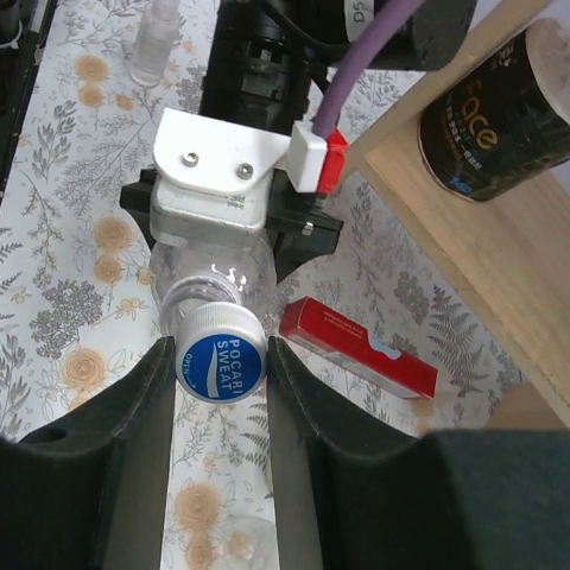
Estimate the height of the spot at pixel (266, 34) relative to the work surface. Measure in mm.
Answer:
Around 324 mm.
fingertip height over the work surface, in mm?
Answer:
Around 332 mm.
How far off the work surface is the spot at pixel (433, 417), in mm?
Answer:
Around 0 mm.
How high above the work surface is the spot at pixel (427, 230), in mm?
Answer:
Around 215 mm.
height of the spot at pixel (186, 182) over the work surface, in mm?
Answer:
Around 332 mm.
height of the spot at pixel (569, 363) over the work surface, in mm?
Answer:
Around 215 mm.
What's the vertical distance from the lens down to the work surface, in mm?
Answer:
Around 470 mm.
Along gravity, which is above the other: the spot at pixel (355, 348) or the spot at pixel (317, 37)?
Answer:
The spot at pixel (317, 37).
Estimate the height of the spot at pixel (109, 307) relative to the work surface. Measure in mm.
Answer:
Around 0 mm.
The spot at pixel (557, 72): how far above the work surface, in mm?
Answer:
Around 320 mm.
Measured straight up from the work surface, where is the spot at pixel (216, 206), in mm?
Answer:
Around 331 mm.
